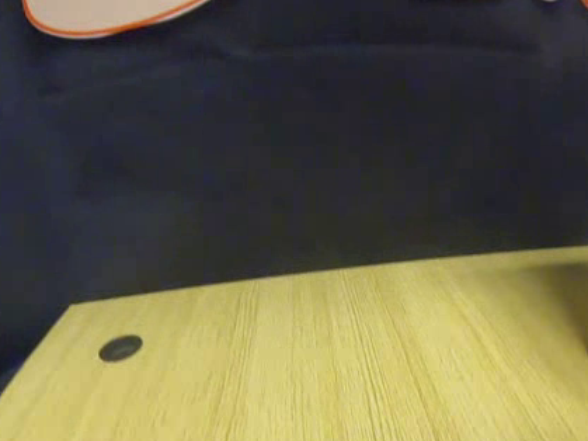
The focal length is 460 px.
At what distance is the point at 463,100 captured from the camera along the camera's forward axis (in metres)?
0.391

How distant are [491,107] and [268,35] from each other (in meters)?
0.217

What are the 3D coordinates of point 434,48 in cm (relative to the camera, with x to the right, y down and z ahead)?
(11.7, -18.5, 37.2)

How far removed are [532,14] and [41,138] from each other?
481 millimetres

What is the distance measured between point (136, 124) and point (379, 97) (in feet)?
0.715

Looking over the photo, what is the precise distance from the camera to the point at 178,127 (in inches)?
15.60

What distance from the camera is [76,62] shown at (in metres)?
0.366

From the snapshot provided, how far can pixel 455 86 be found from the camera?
0.386m

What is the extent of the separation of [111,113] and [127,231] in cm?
13.4

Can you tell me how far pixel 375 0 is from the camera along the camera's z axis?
0.355 meters

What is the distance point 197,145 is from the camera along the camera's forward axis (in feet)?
1.324

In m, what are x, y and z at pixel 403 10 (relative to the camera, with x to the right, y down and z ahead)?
(0.086, -0.221, 0.358)

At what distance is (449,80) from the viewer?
384 millimetres

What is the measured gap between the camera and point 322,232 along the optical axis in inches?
17.47

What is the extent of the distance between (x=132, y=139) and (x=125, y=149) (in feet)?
0.041

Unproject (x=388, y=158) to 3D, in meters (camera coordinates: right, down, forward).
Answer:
(0.086, -0.069, 0.415)

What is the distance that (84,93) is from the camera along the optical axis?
0.378 m

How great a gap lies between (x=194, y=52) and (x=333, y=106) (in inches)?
5.37
